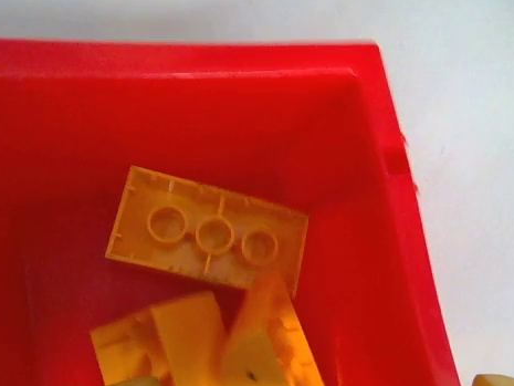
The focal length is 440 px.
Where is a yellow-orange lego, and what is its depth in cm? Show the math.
Position in the image: (184, 227)
Edges: (118, 211), (301, 257)
Size in the image = √((301 - 118)² + (257 - 211)²) = 189 px
Physical size ≈ 6.1 cm
Distance = focal length × physical size / size in the image = 440 × 6.1 / 189 = 14.2 cm
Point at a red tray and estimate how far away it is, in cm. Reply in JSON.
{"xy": [292, 126], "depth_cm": 13.2}
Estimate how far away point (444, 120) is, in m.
0.22
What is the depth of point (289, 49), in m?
0.11
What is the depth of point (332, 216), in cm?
13.7
